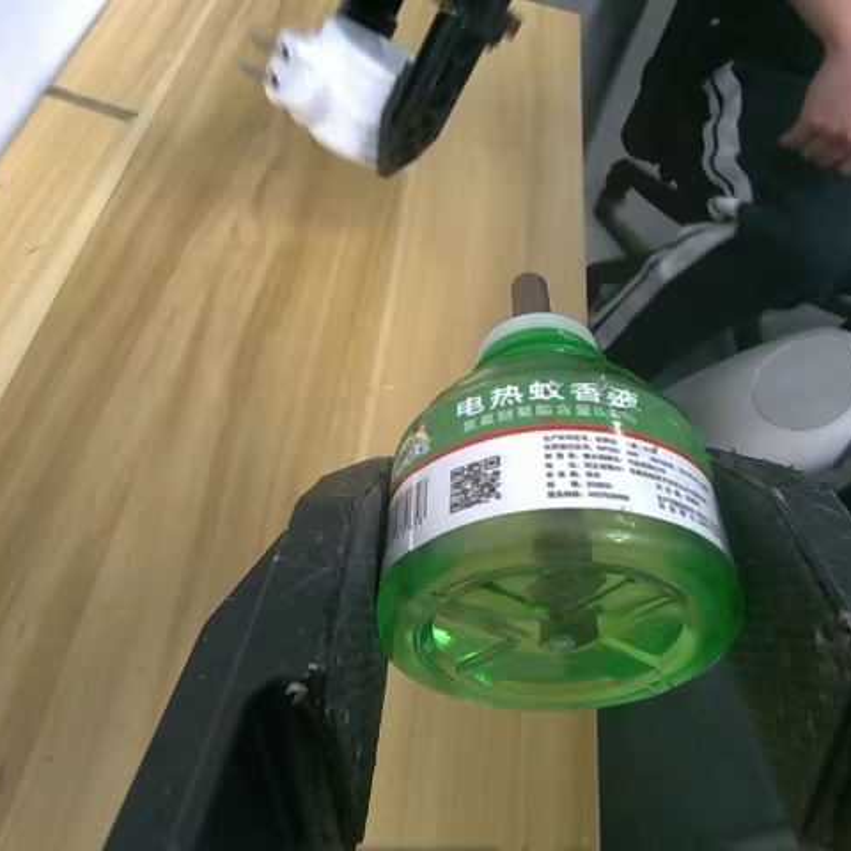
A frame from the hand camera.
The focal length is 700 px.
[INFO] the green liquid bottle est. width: 0.05 m
